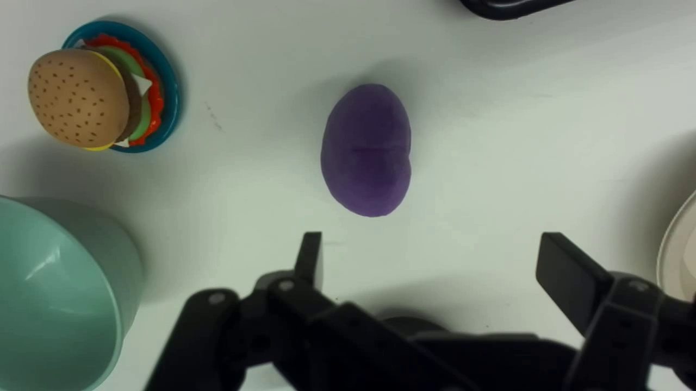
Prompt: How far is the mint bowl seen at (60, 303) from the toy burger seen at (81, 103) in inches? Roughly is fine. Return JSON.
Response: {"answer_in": 8}

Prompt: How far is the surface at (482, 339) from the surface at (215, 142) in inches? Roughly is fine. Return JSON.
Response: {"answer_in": 11}

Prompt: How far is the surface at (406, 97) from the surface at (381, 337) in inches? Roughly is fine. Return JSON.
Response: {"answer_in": 9}

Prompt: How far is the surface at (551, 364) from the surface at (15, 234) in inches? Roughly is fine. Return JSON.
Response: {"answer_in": 16}

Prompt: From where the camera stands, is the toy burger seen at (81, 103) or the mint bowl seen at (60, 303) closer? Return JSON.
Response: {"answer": "toy burger"}

